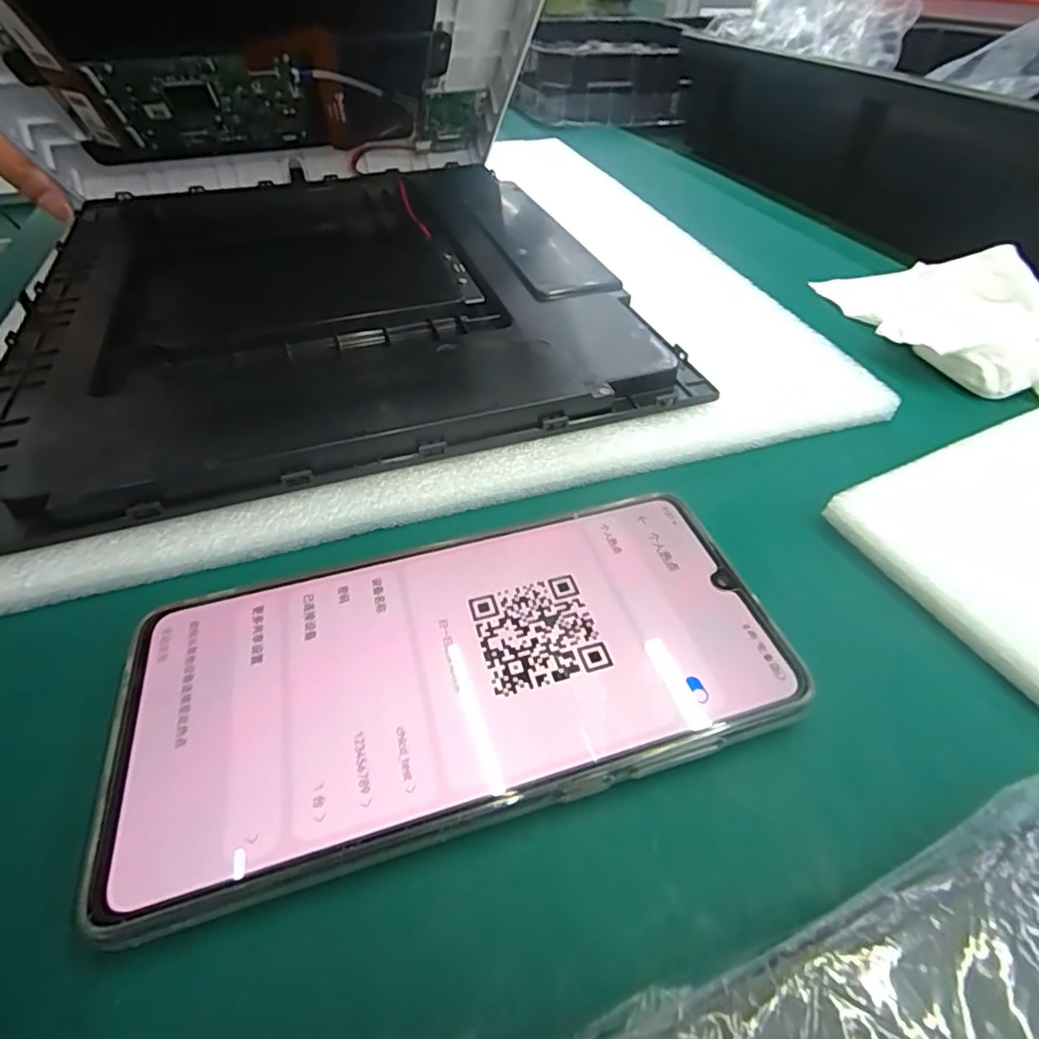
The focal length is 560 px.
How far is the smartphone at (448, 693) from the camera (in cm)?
13.3
